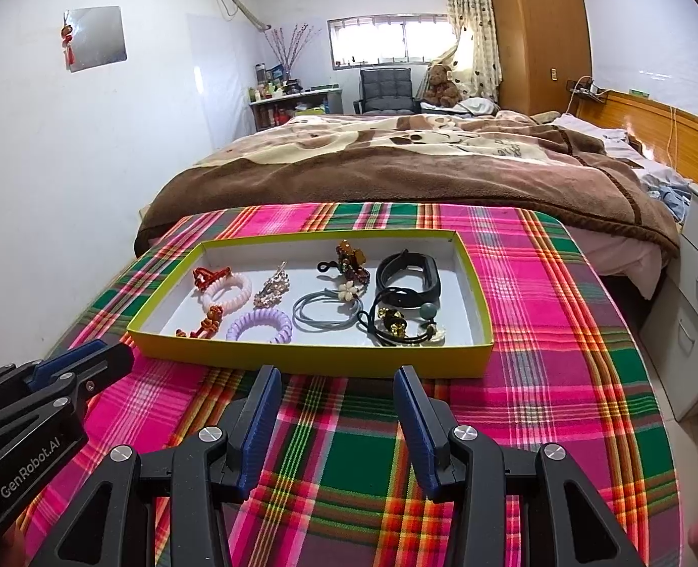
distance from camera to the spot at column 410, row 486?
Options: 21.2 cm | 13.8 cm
13.8 cm
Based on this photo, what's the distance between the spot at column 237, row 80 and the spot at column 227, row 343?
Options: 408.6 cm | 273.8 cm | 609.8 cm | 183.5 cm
273.8 cm
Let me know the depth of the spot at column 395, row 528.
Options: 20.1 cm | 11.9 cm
11.9 cm
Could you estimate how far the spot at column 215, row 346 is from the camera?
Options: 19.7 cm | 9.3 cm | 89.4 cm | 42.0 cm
19.7 cm
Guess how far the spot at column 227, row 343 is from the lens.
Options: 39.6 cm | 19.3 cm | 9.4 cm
19.3 cm
